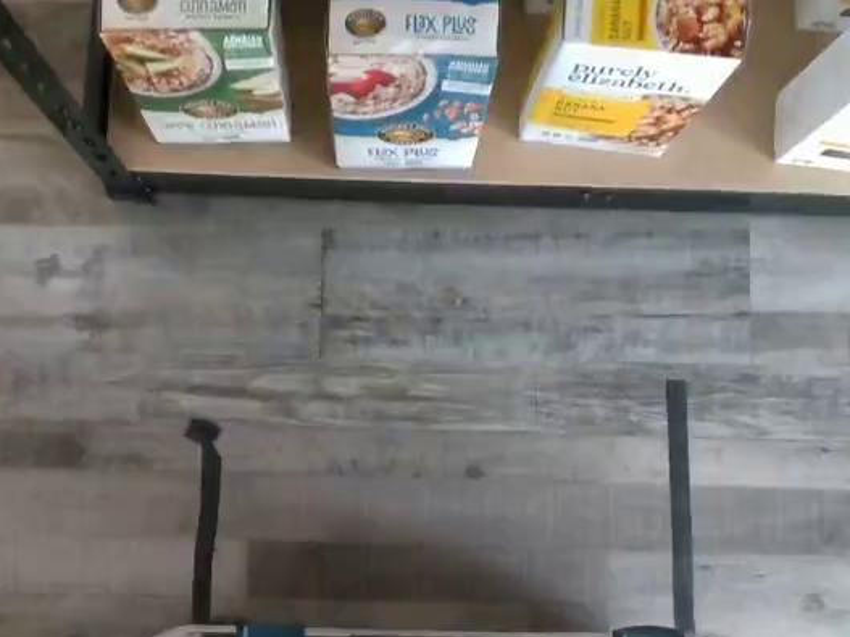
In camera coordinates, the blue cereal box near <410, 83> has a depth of 0.74 m.
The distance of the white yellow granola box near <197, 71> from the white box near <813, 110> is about 0.52 m.
